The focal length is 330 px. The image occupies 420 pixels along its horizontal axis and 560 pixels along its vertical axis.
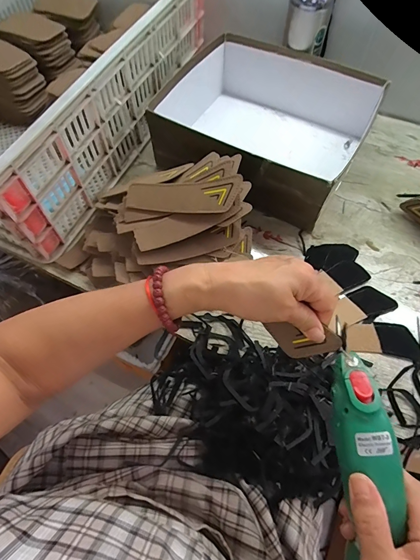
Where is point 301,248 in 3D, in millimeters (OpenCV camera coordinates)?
(149, -52, 534)

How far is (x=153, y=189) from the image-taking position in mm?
434

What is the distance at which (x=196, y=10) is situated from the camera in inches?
26.11

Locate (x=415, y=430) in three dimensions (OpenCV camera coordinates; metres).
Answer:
(0.251, 0.184, 0.402)

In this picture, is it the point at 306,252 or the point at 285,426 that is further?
the point at 306,252

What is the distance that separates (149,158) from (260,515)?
60.4 cm

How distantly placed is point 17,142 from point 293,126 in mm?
525

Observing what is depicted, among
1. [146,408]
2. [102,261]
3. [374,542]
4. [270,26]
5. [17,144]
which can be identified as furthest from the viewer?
[270,26]

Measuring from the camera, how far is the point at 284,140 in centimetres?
65.7

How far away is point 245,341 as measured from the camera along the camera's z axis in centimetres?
45.4

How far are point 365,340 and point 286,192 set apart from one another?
0.245m

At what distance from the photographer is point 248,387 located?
0.419m

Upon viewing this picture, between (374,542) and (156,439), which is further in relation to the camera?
(156,439)

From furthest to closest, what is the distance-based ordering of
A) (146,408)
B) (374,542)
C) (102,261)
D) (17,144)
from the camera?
(102,261) → (146,408) → (17,144) → (374,542)

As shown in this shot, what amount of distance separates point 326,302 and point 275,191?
0.277m

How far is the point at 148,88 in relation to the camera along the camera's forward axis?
1.980ft

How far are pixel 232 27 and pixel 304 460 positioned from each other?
0.846 metres

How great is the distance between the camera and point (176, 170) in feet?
1.510

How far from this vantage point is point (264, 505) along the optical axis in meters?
0.376

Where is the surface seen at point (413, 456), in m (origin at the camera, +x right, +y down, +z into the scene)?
(0.247, 0.214, 0.398)

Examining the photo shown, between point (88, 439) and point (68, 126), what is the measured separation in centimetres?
40.6

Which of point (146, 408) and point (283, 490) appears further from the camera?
point (146, 408)

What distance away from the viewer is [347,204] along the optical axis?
0.579m
